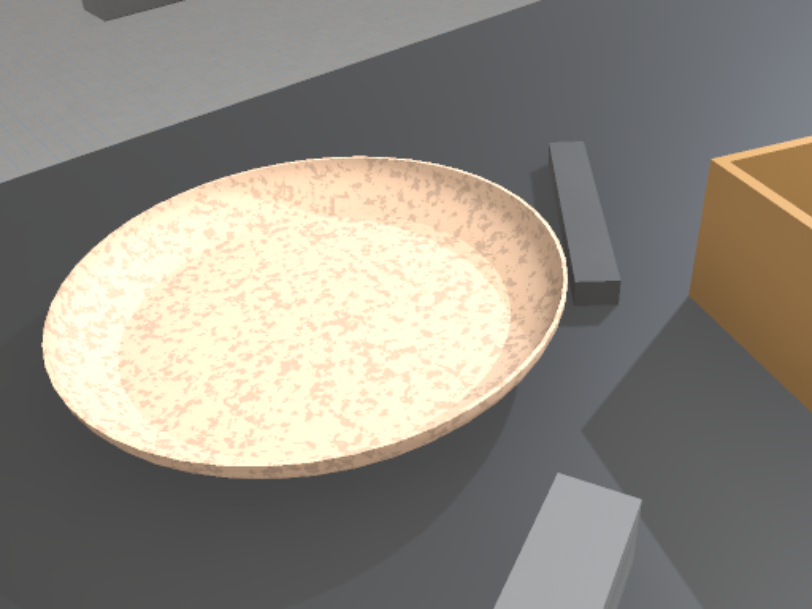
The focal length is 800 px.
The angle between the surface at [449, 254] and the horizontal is 0°.
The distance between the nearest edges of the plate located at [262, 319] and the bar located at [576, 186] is 0.9 centimeters.
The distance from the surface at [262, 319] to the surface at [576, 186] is 13.9 centimeters.
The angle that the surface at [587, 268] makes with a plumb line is 90°.
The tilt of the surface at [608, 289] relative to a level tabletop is 88°.
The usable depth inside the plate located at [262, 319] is 1.8 centimeters.
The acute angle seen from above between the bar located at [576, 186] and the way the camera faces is 7°.
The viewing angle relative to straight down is 53°.
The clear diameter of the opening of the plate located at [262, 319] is 16.8 centimeters.
